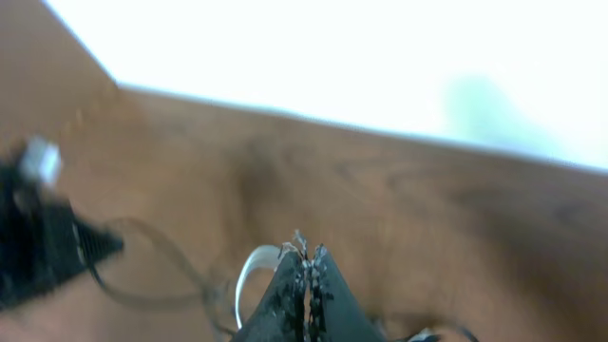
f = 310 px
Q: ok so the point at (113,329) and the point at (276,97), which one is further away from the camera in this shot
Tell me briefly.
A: The point at (276,97) is the farther one.
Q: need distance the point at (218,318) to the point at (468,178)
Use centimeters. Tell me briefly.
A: 45.5 centimeters or so.
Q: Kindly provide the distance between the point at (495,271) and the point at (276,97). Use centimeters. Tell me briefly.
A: Roughly 47.2 centimeters.
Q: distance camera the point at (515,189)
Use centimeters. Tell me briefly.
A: It's about 47.6 centimeters away.
